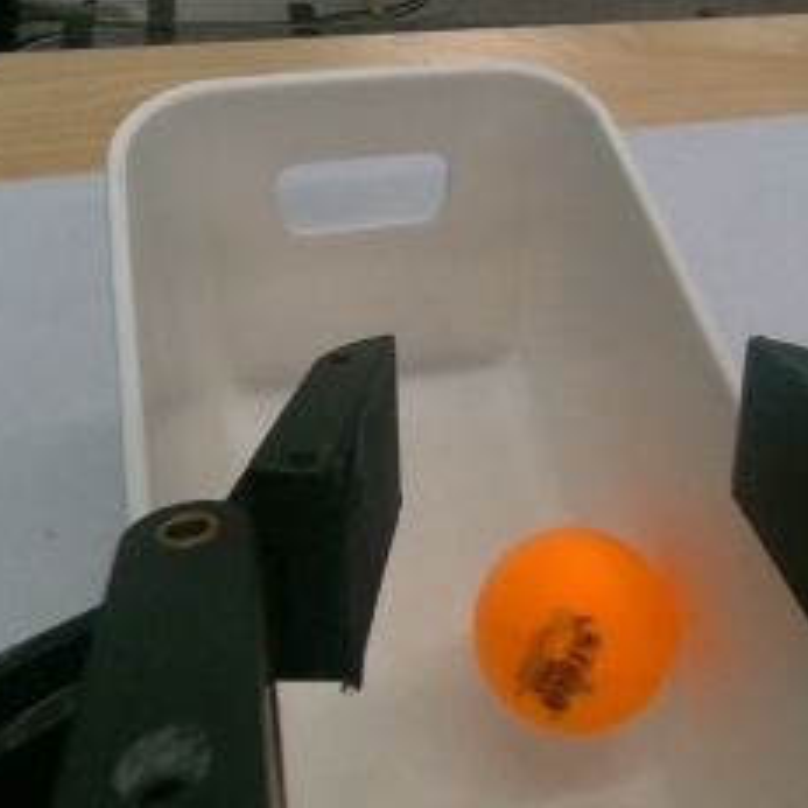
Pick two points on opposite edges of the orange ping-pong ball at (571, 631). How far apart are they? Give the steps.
Physical size: about 4.2 cm
Opposite edges: (503, 699), (642, 561)
Size in the image = sqrt((642 - 503)^2 + (699 - 561)^2) = 196 px
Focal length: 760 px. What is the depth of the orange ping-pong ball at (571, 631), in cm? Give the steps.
Distance = focal length * physical size / size in the image = 760 * 4.2 / 196 = 16.3 cm
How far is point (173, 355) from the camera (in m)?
0.153
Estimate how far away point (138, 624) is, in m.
0.059
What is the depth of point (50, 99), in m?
0.319
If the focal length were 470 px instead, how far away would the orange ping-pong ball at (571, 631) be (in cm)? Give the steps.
Distance = focal length * physical size / size in the image = 470 * 4.2 / 196 = 10.1 cm
